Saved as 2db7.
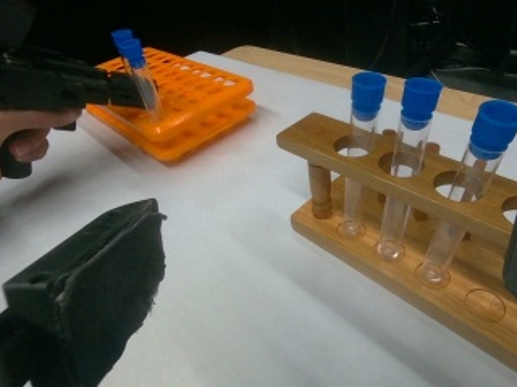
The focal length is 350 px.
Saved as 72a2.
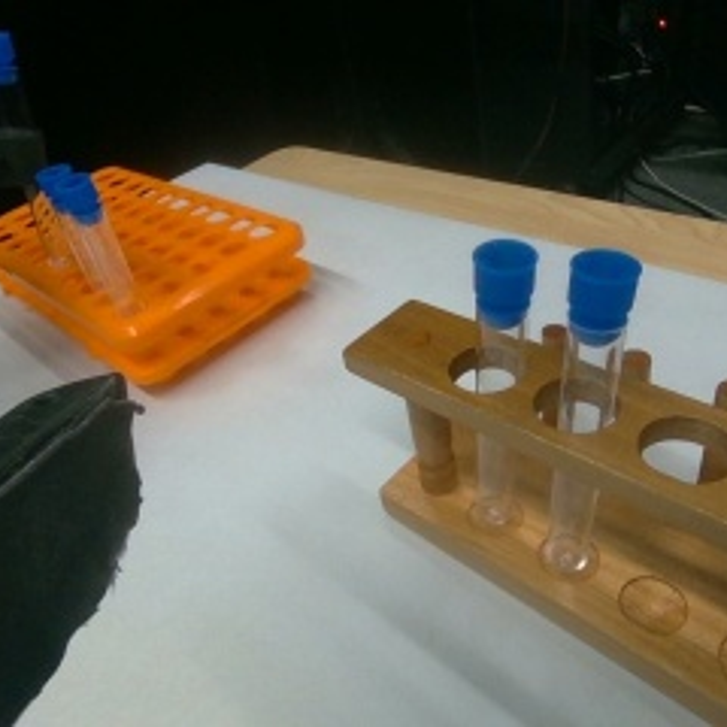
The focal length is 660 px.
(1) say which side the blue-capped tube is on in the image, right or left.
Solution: right
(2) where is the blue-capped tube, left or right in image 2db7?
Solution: right
